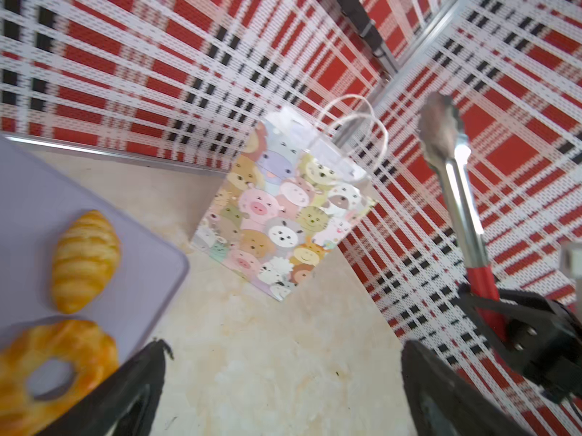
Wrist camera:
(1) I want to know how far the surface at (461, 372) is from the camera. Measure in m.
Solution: 0.662m
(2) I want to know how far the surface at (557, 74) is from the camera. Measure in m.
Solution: 0.551m
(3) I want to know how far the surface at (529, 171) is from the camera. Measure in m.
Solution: 0.578m
